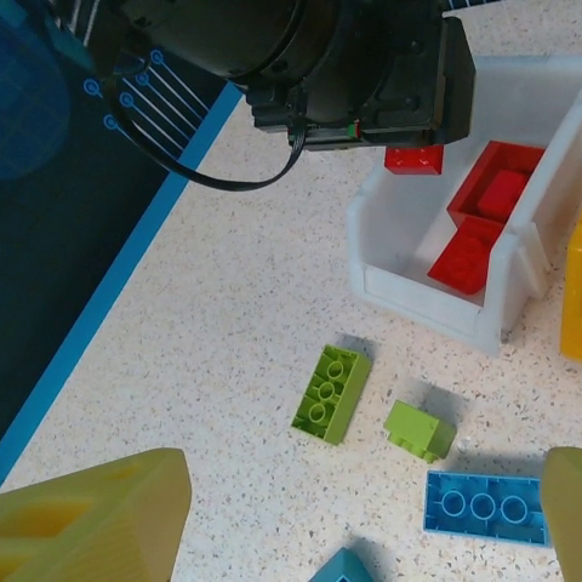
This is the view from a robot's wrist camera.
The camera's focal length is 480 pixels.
Input: Does dragging the little green brick @ [420, 428] rightward take it away from the middle of the image?
(A) yes (B) no
Output: (A) yes
Input: If the little green brick @ [420, 428] and the long green brick @ [330, 392] swapped places, which way would the little green brick @ [420, 428] have to move across the image, right or left?
(A) right (B) left
Output: (B) left
Input: Suppose each object is pasted where the other one was. Is the long green brick @ [330, 392] now to the right or left of the flat blue brick @ [483, 506]?
(A) right (B) left
Output: (A) right
Input: If this photo were flipped vertically, which side would the flat blue brick @ [483, 506] be on, left or right?
(A) left (B) right
Output: (B) right
